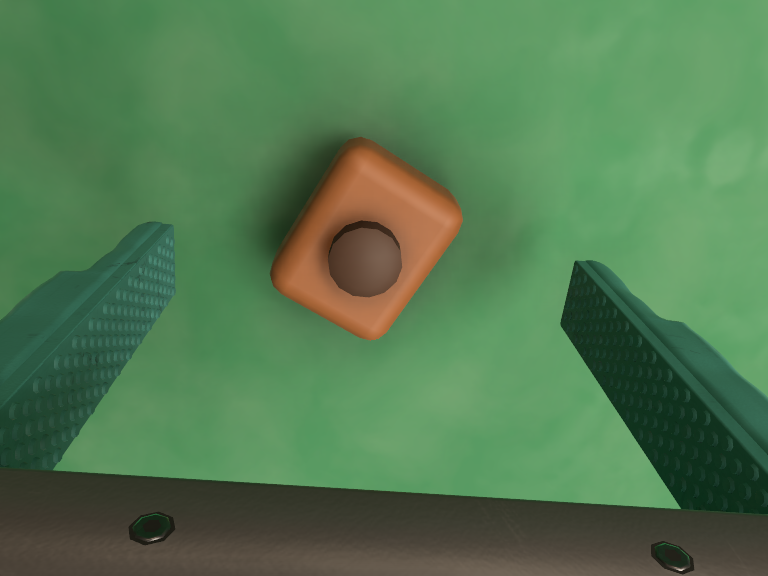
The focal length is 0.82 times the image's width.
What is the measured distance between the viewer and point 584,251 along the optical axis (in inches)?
9.65

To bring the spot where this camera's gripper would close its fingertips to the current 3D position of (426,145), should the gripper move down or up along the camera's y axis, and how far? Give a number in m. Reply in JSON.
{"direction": "up", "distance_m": 0.047}

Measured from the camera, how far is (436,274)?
9.72 inches

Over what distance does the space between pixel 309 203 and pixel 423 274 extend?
4.5 cm

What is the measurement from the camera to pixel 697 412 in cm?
13.1

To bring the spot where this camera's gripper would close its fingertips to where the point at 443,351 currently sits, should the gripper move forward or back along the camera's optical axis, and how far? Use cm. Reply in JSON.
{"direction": "forward", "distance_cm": 5.2}

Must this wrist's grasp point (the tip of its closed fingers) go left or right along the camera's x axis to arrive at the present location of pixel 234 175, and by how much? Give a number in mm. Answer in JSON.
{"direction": "left", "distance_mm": 51}

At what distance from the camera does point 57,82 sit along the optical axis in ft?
0.707

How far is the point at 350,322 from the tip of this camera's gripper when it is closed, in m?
0.022

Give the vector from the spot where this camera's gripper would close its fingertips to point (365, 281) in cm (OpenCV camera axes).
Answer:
(-0.3, 0.2, -0.5)

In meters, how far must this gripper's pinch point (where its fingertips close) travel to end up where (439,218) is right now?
0.028

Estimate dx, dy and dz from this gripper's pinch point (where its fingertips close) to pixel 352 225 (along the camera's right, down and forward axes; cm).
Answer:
(-0.7, -1.6, -0.4)

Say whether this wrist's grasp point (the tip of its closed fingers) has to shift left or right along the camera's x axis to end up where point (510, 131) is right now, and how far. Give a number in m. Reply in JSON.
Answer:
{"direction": "right", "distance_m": 0.048}

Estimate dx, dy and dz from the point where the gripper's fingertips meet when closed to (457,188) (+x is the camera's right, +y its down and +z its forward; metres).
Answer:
(0.030, -0.033, 0.026)

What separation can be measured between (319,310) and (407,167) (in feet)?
0.188

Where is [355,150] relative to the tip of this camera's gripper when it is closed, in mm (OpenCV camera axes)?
(-6, -40, -7)

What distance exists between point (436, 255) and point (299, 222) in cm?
4.7

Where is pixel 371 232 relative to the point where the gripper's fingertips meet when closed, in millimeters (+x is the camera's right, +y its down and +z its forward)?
(-1, -14, -9)

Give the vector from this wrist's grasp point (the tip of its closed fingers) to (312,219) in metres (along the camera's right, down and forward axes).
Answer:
(-0.020, -0.019, -0.001)

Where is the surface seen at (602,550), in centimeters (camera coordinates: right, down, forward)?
(2.5, 3.0, 7.3)
